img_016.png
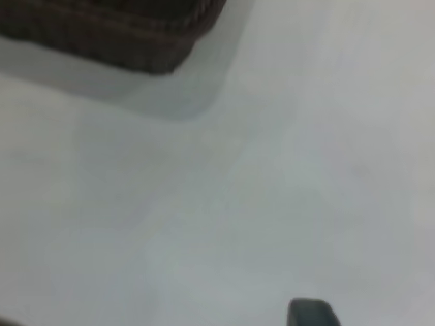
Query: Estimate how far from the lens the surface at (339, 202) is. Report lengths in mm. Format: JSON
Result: {"result_mm": 475}
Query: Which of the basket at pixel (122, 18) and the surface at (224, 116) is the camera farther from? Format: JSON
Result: {"result": "surface at (224, 116)"}
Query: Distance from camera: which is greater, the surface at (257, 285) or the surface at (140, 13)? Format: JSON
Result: {"result": "surface at (140, 13)"}
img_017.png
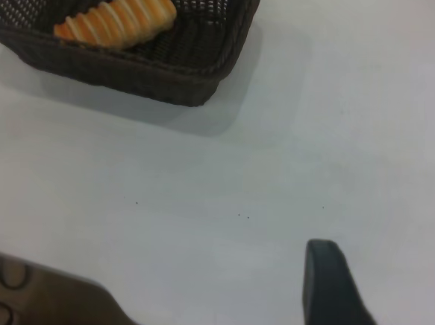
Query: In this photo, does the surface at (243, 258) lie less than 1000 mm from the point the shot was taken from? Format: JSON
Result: {"result": true}
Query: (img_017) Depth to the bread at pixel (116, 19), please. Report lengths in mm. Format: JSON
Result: {"result_mm": 538}
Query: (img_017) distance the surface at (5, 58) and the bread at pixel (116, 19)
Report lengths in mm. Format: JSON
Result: {"result_mm": 156}
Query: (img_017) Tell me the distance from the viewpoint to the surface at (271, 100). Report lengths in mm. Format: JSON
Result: {"result_mm": 541}
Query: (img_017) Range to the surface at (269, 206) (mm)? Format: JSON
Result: {"result_mm": 471}
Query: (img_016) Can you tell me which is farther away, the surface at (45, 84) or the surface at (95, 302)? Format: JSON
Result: {"result": "surface at (45, 84)"}
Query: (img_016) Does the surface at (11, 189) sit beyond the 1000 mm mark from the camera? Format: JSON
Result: {"result": false}
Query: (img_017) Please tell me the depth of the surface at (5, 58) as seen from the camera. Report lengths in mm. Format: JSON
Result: {"result_mm": 574}
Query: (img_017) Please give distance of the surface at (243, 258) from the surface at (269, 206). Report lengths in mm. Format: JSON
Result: {"result_mm": 63}
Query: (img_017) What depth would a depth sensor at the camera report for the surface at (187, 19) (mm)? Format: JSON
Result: {"result_mm": 600}
